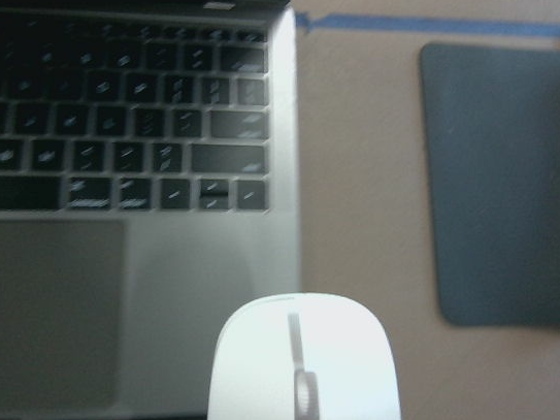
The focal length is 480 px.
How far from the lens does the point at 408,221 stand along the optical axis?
0.27m

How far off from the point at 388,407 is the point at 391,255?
0.12 m

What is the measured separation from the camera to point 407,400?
24.3cm

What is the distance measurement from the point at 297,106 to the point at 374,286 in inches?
4.23

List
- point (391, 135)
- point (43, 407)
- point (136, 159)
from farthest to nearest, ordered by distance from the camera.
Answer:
point (391, 135)
point (136, 159)
point (43, 407)

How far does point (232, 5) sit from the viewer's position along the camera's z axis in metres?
0.27

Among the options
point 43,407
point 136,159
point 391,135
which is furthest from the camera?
point 391,135

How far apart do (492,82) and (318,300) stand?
8.17 inches

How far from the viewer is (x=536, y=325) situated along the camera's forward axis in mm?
263

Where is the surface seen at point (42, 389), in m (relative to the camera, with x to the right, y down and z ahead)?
(-0.107, 0.081, 0.212)

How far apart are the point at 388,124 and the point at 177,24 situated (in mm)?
129

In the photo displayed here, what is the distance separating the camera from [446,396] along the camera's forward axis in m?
0.25

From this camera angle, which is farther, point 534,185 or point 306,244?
point 534,185

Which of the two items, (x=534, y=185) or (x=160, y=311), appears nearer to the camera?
(x=160, y=311)

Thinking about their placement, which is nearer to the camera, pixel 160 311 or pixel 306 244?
pixel 160 311

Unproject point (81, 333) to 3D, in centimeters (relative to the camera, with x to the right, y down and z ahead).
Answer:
(-9.2, 5.7, 21.9)

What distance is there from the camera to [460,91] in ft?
0.95

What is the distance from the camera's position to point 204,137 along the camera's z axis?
0.816ft

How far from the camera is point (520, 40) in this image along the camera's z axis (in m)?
0.31

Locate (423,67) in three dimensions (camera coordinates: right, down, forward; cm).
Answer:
(8.5, -8.4, 29.0)

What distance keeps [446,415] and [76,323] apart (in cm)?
18.9

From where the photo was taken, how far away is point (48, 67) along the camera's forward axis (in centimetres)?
24.4

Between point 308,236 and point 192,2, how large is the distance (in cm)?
14.0
